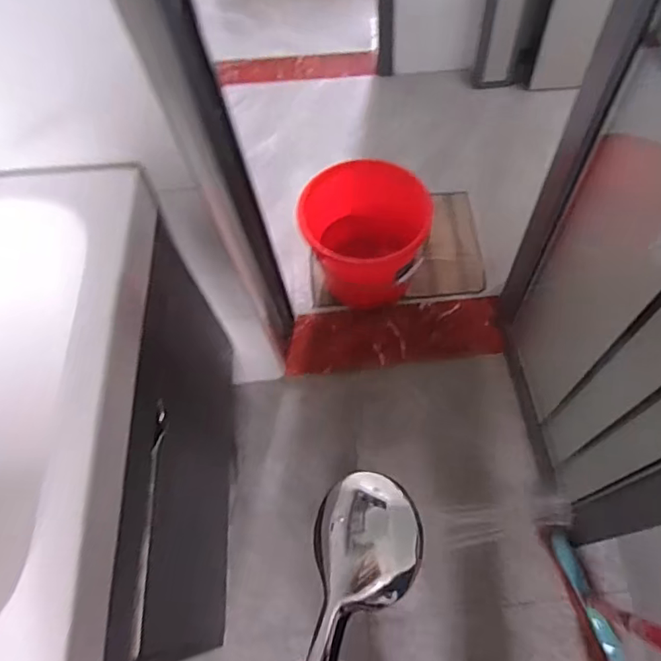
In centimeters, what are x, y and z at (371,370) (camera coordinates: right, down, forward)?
(11.6, 10.6, 143.1)

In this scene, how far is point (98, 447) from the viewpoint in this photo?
573 mm

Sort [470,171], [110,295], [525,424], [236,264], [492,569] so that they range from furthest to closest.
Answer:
[470,171], [525,424], [492,569], [236,264], [110,295]

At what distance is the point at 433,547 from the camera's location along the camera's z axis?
4.029 feet

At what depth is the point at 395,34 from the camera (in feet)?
5.764

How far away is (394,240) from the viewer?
1491mm

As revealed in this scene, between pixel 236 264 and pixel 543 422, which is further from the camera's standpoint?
pixel 543 422

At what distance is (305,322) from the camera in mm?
1493

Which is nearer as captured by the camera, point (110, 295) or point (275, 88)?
point (110, 295)

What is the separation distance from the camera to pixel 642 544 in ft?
3.609

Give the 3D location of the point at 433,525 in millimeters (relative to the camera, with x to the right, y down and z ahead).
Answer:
(244, 454, 1246)

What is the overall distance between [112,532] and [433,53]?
1.787 metres

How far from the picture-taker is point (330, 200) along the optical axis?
143.3 cm

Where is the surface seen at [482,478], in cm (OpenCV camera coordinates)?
(38.4, 36.8, 131.0)

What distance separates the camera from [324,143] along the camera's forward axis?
72.04 inches

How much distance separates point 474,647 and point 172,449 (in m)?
0.815

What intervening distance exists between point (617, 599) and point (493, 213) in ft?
3.460

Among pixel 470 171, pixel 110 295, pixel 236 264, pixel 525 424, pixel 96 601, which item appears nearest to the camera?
pixel 96 601

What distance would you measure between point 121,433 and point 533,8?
5.669 ft

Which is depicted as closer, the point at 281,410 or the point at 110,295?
the point at 110,295

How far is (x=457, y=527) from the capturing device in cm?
123.1

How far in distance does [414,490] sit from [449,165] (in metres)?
1.043

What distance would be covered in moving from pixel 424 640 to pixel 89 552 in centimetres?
89.8
